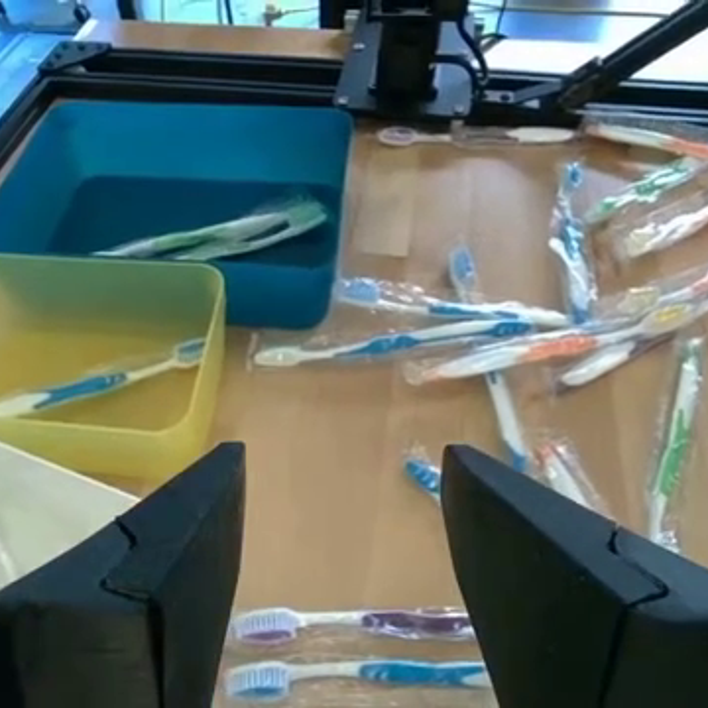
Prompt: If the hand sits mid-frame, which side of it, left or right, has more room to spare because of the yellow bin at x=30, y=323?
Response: right

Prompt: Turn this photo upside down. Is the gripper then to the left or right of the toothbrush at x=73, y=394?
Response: left

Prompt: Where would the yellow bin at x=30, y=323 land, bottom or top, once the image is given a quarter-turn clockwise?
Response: top

